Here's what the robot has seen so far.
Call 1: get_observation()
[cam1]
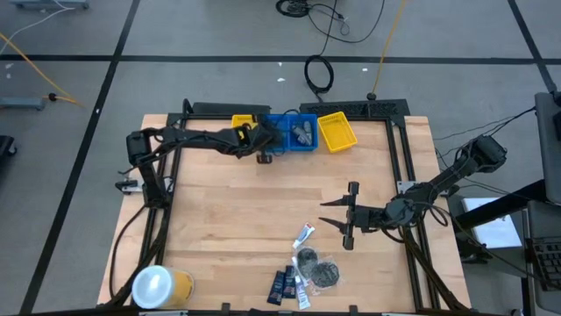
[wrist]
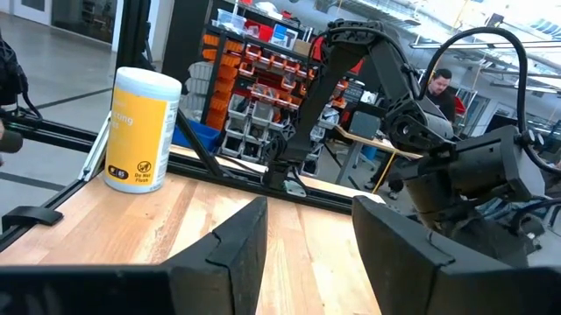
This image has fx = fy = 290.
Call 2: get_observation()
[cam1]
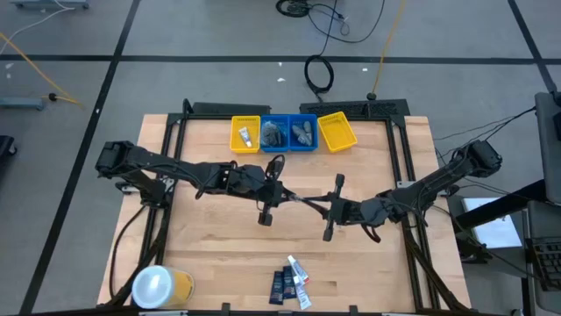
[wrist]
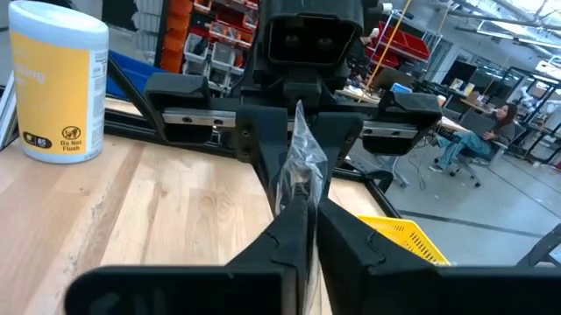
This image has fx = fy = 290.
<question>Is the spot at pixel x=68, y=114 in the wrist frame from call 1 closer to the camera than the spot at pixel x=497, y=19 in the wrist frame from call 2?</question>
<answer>yes</answer>
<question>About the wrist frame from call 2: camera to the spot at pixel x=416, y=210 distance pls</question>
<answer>about 2.65 m</answer>
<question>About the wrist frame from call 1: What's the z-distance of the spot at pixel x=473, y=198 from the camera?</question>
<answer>about 0.32 m</answer>
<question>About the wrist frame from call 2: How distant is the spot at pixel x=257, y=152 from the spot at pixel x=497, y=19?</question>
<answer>about 6.01 m</answer>
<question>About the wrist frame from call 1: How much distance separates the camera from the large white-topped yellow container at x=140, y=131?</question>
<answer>about 0.48 m</answer>
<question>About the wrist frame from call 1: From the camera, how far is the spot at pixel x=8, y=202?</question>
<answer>about 1.51 m</answer>
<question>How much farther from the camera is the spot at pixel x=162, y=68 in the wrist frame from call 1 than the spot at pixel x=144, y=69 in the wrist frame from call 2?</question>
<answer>1.96 m</answer>
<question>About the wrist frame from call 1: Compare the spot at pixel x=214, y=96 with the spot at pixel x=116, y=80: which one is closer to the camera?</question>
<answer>the spot at pixel x=116, y=80</answer>
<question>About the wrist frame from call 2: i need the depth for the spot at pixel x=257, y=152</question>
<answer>about 0.17 m</answer>
